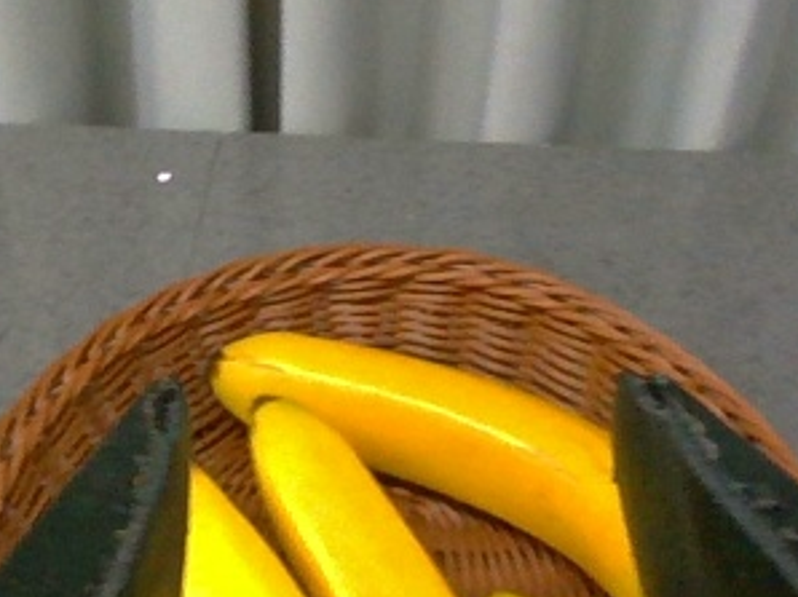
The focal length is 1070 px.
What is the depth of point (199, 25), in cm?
60.1
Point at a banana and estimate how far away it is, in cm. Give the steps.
Location: (456, 432)
Edges: (432, 489), (488, 379)
Size in pixels = sqrt((488 - 432)**2 + (489 - 379)**2) = 123 px
Actual size ~ 4.2 cm
Depth = focal length * actual size / size in pixels = 1070 * 4.2 / 123 = 36.5 cm
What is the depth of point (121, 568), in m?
0.071
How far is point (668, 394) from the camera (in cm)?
9.0
